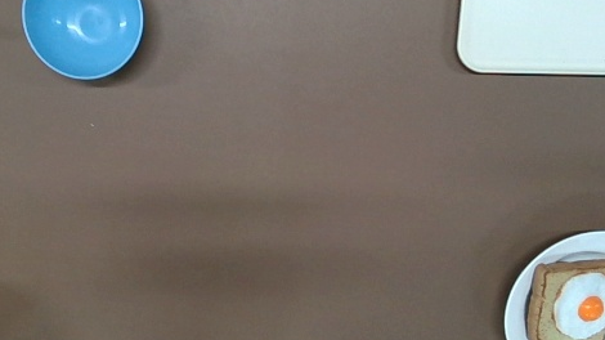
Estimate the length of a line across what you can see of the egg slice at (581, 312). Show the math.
Physical size ≈ 8.8 cm
Edges: (570, 336), (601, 274)
Size in pixels = √((601 − 570)² + (336 − 274)²) = 69 px
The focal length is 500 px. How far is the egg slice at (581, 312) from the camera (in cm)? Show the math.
Distance from the camera = focal length × physical size / size in pixels = 500 × 8.8 / 69 = 63.8 cm
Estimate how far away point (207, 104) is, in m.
0.61
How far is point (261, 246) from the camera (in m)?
0.65
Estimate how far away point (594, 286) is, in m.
0.61
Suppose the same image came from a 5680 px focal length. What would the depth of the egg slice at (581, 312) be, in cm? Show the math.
Distance from the camera = focal length × physical size / size in pixels = 5680 × 8.8 / 69 = 724.4 cm
